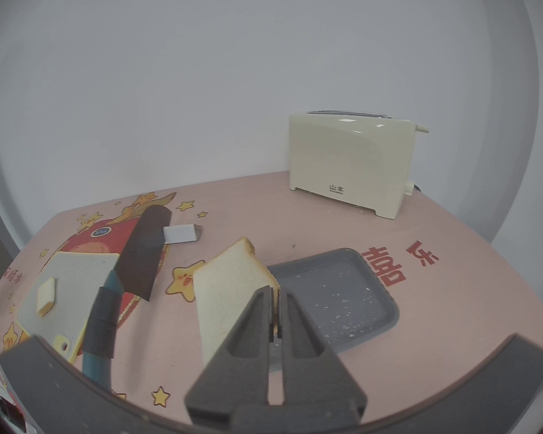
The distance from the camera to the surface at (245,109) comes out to 345 mm.
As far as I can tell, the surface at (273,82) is 316 mm from the camera.
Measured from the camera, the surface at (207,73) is 274 mm away.
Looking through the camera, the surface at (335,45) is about 274 mm away.
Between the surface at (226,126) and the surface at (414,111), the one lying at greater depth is the surface at (414,111).
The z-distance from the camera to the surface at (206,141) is 371 mm.
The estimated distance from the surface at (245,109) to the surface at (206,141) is 119 mm.
